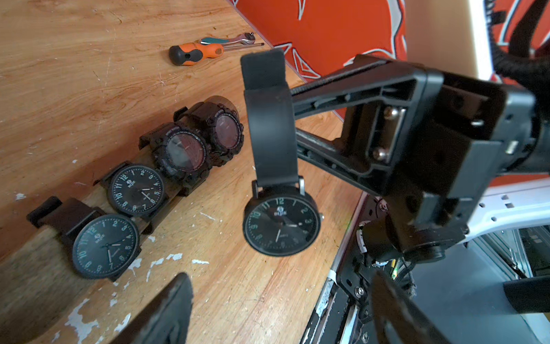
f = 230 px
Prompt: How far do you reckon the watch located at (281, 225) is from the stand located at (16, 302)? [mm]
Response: around 161 millimetres

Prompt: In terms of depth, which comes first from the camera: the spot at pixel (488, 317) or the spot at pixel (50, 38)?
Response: the spot at pixel (50, 38)

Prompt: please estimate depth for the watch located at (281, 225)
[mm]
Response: around 119 millimetres

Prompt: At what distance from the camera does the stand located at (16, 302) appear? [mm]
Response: around 144 millimetres

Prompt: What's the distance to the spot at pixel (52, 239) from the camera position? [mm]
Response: around 160 millimetres

